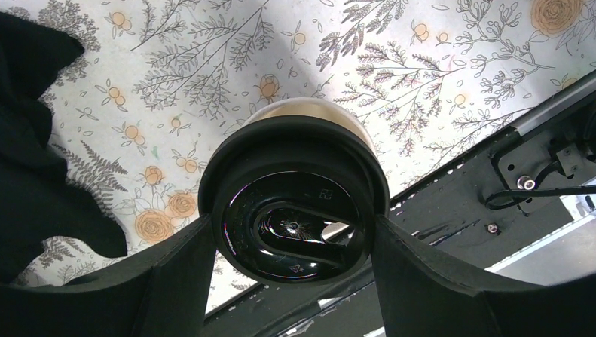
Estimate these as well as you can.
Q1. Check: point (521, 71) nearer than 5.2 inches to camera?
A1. No

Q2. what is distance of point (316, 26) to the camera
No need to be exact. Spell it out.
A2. Eleven inches

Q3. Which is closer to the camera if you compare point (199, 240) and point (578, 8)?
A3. Point (199, 240)

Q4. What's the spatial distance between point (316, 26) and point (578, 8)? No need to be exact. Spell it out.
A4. Eight inches

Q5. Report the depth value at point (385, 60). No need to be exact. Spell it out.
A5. Eleven inches

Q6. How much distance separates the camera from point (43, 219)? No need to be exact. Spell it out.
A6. Twelve inches

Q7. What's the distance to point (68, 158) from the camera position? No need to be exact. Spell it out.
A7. Twelve inches

